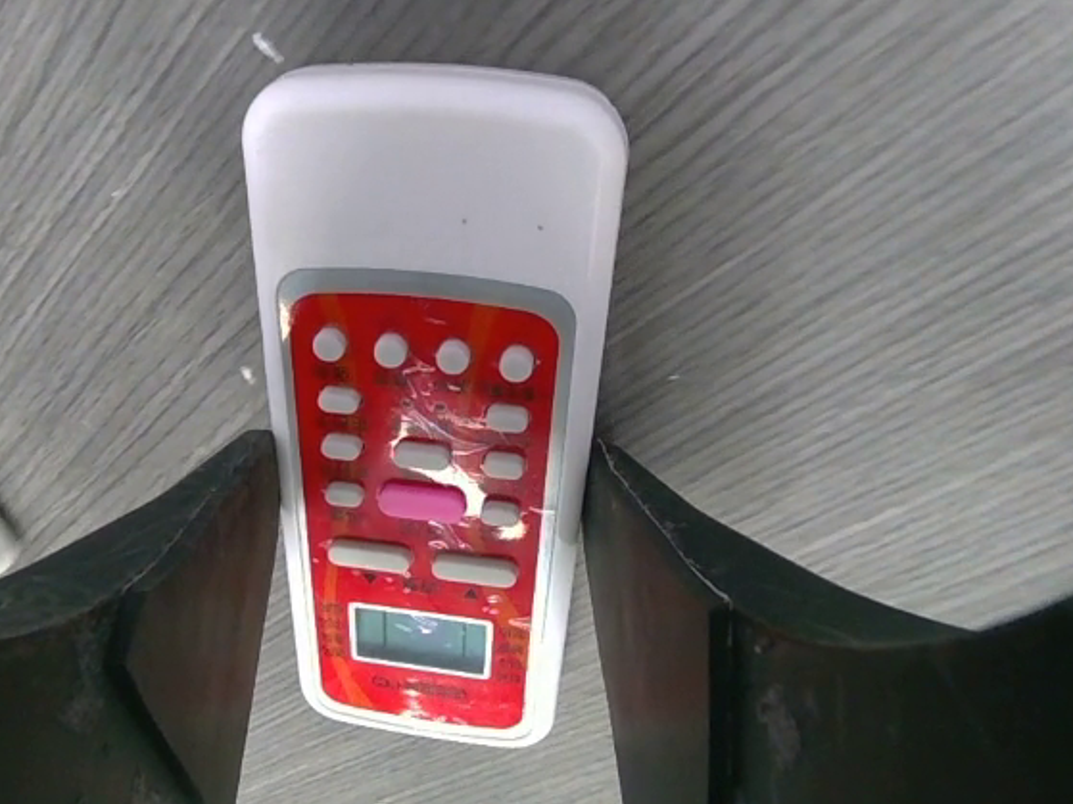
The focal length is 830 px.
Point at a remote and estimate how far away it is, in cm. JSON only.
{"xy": [436, 173], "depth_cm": 11.2}
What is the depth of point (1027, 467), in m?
0.129
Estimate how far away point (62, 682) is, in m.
0.063
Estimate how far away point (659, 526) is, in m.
0.101
